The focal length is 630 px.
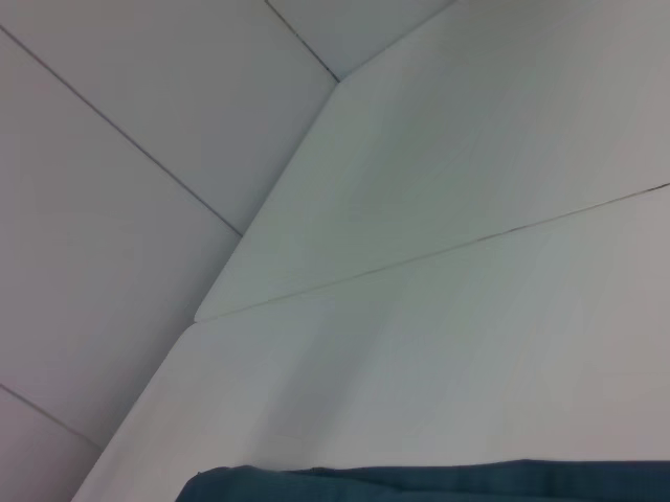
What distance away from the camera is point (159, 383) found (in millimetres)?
867

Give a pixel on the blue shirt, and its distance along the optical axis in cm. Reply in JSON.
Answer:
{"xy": [420, 484], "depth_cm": 38.1}

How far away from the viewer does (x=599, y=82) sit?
1.743ft

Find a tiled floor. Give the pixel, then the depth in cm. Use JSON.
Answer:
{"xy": [115, 220], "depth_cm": 95.9}

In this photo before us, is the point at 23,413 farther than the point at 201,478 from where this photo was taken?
Yes

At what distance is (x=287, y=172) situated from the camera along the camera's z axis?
3.577ft

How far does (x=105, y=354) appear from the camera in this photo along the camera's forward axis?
3.068ft

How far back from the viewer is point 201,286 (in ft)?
3.376

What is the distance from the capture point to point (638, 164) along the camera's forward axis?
1.401 feet

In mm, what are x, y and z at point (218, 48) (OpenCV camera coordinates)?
(-209, -351, 1084)

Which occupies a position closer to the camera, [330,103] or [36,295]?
[36,295]

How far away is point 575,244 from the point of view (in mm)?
421

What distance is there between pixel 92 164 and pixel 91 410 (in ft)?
1.176

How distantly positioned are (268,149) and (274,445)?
27.04 inches

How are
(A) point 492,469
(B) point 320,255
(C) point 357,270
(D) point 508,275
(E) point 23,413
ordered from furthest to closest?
(E) point 23,413, (B) point 320,255, (C) point 357,270, (D) point 508,275, (A) point 492,469

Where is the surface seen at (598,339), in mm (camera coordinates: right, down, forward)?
(143, 47, 356)

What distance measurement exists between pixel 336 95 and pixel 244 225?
30.2 cm

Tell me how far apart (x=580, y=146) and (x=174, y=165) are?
69.9 cm

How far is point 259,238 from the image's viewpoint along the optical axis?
3.167 feet
